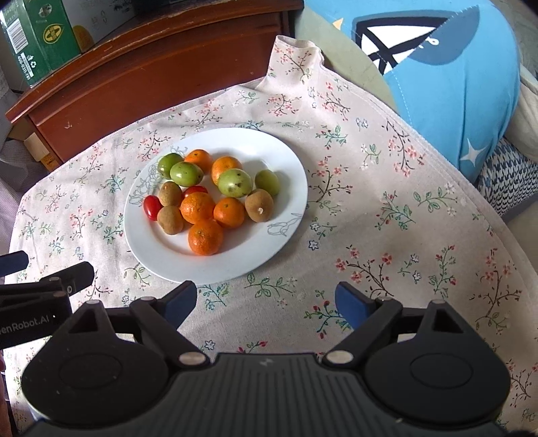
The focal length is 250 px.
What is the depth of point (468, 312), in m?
0.170
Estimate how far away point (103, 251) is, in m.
0.248
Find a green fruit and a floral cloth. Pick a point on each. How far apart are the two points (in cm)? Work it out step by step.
Green fruit: at (234, 182), depth ≈ 21.8 cm
Floral cloth: at (393, 222), depth ≈ 23.4 cm
Gap across the image ≈ 16.2 cm
Depth gap = 23.4 − 21.8 = 1.6 cm
Distance = √(gap across the image² + depth gap²) = √(16.2² + 1.6²) = 16.3 cm
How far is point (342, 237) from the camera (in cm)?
22.9
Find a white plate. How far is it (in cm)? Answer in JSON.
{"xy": [251, 244], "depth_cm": 22.7}
